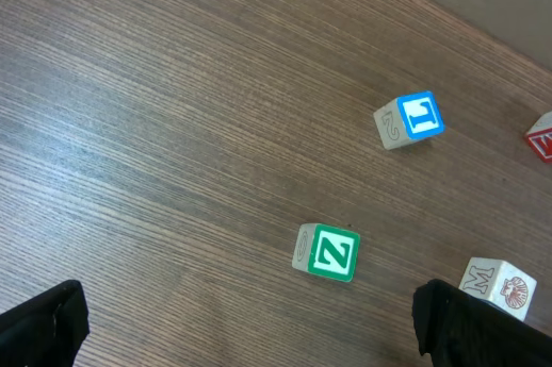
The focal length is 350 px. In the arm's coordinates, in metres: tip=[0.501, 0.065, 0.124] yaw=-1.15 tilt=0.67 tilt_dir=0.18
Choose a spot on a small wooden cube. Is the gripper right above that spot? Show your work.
Small wooden cube: at (493, 282)
Spot straight below the gripper: (216, 266)
Gap right in the image ~ 0.184 m
Gap up in the image ~ -0.010 m
Image right, in the arm's axes = (cos(yaw), sin(yaw)) = (cos(-1.15), sin(-1.15)) = (0.408, -0.913)
Image up, in the arm's axes = (-sin(yaw), cos(yaw)) = (0.913, 0.408)
Move = gap right * image right + gap up * image up = 0.184 * (0.408, -0.913) + (-0.010) * (0.913, 0.408) = (0.066, -0.172) m
Goal = tip + move = (0.501, 0.065) + (0.066, -0.172) = (0.567, -0.107) m
Distance to move = sqrt(0.066**2 + (-0.172)**2) = 0.184 m
Lined up (within 0.02 m)? 0.184 >= 0.02, so no
